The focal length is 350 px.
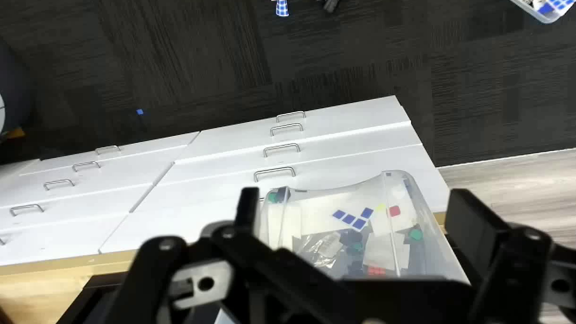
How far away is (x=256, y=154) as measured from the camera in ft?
3.552

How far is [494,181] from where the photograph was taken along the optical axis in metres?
1.520

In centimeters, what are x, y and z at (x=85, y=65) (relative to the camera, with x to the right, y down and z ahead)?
(-84.4, -40.2, 146.1)

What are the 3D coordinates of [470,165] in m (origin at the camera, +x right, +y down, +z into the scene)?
(0.786, 0.017, 1.497)

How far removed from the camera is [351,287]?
0.295ft

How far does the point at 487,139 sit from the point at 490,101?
16.5cm

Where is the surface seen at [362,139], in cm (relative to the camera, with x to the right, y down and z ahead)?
(21.5, -6.6, 100.4)

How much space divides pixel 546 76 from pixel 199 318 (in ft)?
4.765

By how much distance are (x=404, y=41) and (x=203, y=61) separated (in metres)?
0.782

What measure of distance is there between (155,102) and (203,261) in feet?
5.016

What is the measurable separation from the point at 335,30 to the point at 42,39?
1.183 metres

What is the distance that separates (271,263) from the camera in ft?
0.302

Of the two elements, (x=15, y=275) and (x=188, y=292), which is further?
(x=15, y=275)

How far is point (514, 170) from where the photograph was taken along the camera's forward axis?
4.885 ft

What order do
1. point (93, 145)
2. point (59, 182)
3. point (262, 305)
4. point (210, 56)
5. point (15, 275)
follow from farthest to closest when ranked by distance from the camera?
point (93, 145) > point (210, 56) > point (59, 182) > point (15, 275) > point (262, 305)

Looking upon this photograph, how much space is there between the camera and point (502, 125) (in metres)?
1.407

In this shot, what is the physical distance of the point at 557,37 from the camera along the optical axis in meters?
1.240

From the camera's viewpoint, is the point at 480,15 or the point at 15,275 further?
the point at 480,15

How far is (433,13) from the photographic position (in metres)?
1.243

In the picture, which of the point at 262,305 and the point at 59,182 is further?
the point at 59,182

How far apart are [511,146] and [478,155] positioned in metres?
0.130

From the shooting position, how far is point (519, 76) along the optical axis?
1.314 metres

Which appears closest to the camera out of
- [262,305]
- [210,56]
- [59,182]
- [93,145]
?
[262,305]
